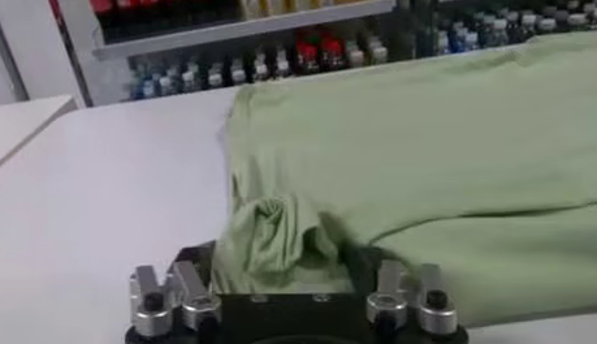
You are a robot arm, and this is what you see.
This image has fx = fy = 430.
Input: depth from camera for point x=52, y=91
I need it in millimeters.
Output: It's roughly 1912 millimeters from the lens.
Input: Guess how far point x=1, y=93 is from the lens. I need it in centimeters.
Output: Maybe 186.5 centimeters.
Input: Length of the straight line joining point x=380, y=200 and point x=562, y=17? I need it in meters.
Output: That's roughly 1.355 meters.
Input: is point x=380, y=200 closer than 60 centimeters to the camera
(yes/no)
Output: Yes
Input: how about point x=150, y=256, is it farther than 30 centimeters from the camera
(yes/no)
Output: No
